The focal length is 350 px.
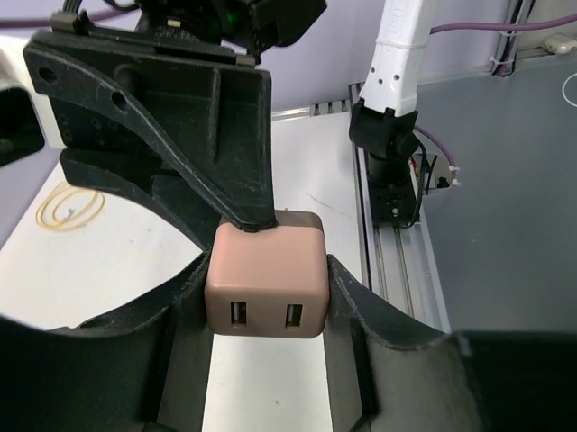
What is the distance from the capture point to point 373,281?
0.487 meters

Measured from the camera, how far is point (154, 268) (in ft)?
1.912

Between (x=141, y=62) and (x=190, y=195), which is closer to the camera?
(x=141, y=62)

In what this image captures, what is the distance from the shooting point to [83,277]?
60.3cm

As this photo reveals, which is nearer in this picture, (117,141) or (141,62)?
(141,62)

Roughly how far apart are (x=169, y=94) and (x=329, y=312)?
0.116m

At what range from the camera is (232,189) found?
0.449 feet

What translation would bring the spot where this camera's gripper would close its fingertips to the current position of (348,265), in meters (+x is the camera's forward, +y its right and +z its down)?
(0.362, 0.094, 0.051)

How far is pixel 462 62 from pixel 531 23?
0.125 meters

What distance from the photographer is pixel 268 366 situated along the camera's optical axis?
17.62 inches

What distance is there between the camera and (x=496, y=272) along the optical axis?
456mm

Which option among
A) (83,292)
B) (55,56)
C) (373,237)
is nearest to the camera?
(55,56)

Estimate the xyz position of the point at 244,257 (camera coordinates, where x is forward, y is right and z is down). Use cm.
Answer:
(11.7, -1.4, 1.3)

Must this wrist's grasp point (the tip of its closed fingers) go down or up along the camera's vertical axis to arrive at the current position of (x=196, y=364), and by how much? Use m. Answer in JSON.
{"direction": "down", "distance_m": 0.026}

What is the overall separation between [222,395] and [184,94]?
396 millimetres

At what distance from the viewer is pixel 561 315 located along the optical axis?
0.408 metres

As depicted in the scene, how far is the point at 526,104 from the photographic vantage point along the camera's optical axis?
62.8 cm

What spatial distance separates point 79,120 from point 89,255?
1.770ft

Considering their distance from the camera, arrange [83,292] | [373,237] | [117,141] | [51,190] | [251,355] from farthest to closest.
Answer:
[51,190] > [83,292] > [373,237] > [251,355] > [117,141]

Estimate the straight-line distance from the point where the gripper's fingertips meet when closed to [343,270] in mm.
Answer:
39

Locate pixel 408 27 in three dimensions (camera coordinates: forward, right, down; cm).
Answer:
(38.6, 13.4, -21.1)

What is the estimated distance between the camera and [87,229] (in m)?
0.674

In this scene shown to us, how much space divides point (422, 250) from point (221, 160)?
422 mm

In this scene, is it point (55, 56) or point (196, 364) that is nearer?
point (196, 364)

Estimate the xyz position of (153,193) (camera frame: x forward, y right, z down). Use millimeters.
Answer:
(171, -65, -12)

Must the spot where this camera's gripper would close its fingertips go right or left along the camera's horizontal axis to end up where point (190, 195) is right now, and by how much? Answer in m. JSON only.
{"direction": "left", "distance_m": 0.040}
